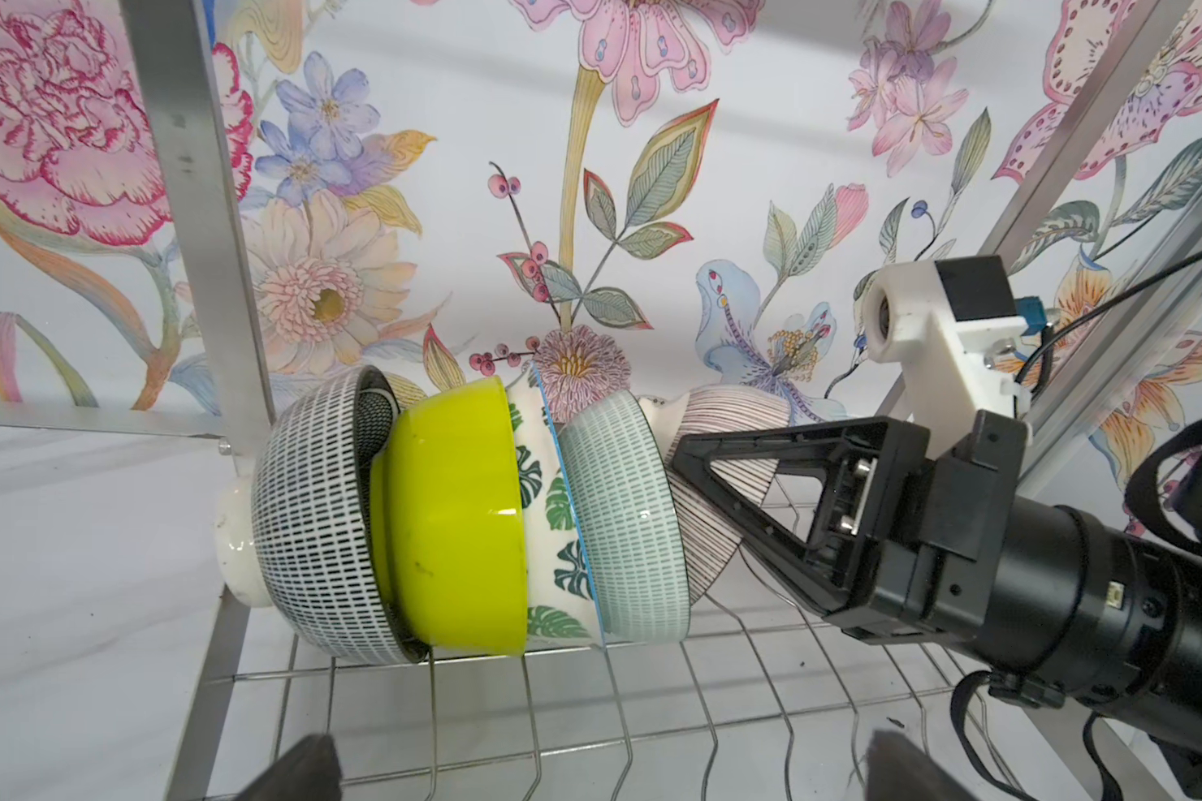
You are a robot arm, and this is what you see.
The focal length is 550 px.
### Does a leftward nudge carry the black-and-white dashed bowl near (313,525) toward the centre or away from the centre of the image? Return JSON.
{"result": "away from the centre"}

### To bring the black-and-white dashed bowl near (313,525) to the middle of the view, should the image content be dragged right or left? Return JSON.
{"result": "right"}

